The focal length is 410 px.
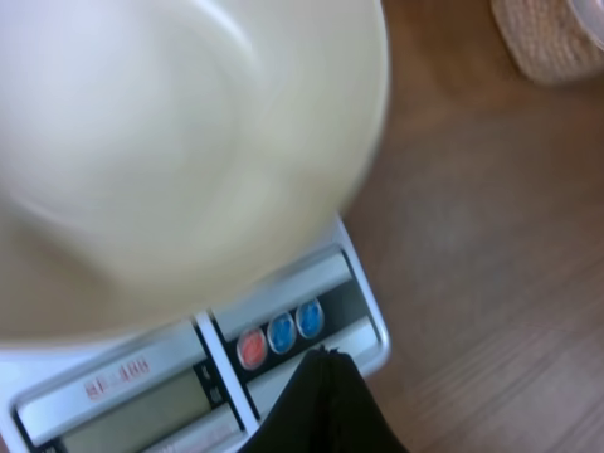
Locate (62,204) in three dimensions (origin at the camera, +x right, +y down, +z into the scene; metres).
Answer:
(-0.085, -0.008, 0.152)

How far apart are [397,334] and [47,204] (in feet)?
0.550

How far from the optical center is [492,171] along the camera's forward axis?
253 millimetres

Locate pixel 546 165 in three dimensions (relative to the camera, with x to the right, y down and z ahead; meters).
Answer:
(0.168, -0.042, 0.267)

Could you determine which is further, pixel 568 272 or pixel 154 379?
pixel 568 272

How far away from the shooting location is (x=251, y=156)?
0.538 feet

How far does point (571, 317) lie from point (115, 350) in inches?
10.24

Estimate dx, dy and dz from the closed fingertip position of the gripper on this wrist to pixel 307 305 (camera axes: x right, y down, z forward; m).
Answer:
(-0.004, 0.002, 0.091)

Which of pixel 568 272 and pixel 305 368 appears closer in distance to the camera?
pixel 305 368

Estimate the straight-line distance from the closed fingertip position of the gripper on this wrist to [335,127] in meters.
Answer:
0.074

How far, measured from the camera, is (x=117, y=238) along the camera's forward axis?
0.497ft

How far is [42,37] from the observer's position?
15.6 cm

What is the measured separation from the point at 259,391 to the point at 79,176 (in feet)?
0.365

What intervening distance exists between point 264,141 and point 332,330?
0.090 metres

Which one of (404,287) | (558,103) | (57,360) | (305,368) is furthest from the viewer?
(558,103)

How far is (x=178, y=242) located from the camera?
15.2 cm

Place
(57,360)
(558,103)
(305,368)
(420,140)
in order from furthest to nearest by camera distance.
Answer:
1. (558,103)
2. (420,140)
3. (57,360)
4. (305,368)

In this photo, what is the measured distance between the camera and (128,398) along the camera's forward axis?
6.32 inches

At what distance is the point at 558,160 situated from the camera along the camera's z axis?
0.889 ft

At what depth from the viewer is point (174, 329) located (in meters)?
0.167

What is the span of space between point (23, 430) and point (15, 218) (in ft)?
0.245

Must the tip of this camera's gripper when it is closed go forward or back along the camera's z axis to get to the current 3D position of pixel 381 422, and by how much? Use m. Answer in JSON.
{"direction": "back", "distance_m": 0.033}

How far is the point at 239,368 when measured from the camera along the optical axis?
17.5cm

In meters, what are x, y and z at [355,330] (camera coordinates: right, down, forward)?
(0.026, 0.049, 0.192)

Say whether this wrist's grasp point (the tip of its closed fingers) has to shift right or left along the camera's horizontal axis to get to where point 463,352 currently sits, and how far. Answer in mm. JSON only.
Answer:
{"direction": "right", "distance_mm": 85}

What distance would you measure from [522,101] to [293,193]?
22.3cm

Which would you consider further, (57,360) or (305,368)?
(57,360)
